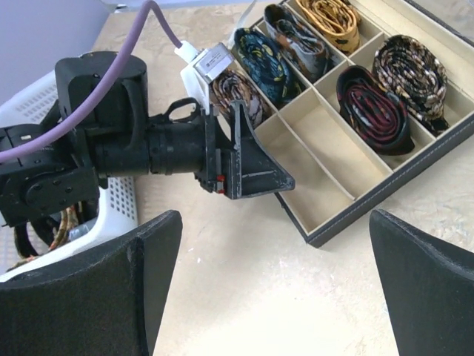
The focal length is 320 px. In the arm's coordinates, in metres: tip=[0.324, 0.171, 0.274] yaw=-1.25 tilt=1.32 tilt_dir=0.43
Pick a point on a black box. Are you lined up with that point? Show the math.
Black box: at (403, 185)
Where the gripper would land, going straight down: (359, 278)
Offset right in the image ≈ 0.063 m
Offset up in the image ≈ 0.106 m
Image right, in the arm's axes = (cos(yaw), sin(yaw)) = (cos(-1.25), sin(-1.25)) = (0.315, -0.949)
Image up, in the arm's axes = (-sin(yaw), cos(yaw)) = (0.949, 0.315)
Move = offset right × image right + offset up × image up = 0.063 × (0.315, -0.949) + 0.106 × (0.949, 0.315) = (0.120, -0.026) m
Goal = tip + move = (0.324, 0.171) + (0.120, -0.026) = (0.444, 0.145) m
Distance to move = √(0.120² + (-0.026)²) = 0.123 m
Lined up (within 0.02 m)? 0.123 ≥ 0.02, so no
